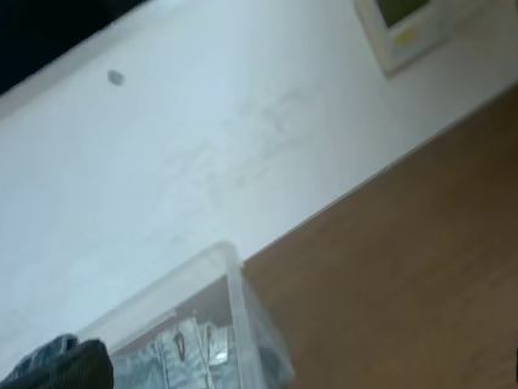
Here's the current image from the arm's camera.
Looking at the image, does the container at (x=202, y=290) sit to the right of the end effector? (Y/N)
N.
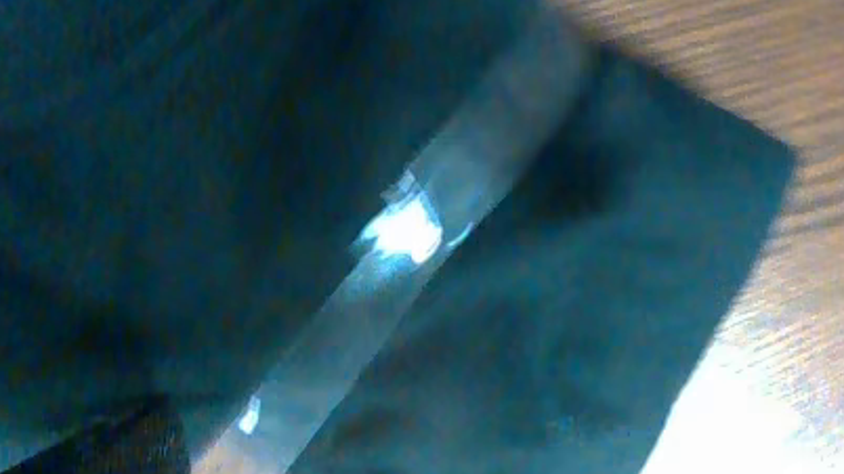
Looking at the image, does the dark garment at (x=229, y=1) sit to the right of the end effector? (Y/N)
N.
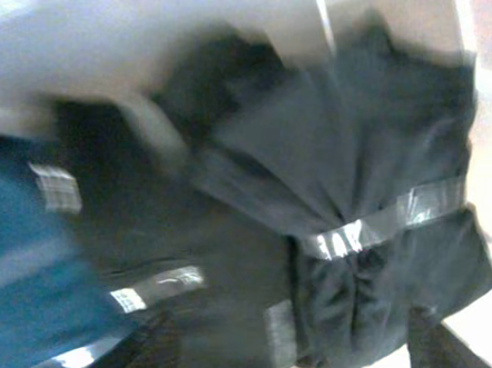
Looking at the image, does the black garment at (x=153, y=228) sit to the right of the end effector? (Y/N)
N.
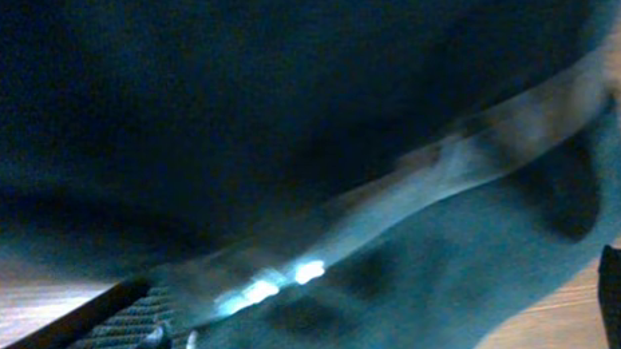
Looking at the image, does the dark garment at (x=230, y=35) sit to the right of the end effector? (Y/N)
N.
